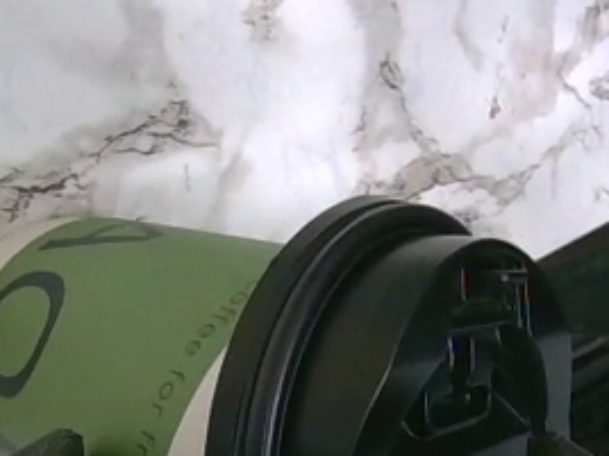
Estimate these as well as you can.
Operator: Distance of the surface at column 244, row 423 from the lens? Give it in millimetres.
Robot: Roughly 126 millimetres.
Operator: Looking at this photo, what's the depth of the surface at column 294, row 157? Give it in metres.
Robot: Roughly 0.279 metres.
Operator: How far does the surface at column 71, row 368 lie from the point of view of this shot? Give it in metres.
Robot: Roughly 0.162 metres.
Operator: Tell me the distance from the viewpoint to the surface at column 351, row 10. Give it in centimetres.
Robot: Roughly 28.6 centimetres.
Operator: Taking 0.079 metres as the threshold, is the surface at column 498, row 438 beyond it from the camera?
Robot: Yes.
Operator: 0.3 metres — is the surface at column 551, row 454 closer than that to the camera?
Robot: Yes.
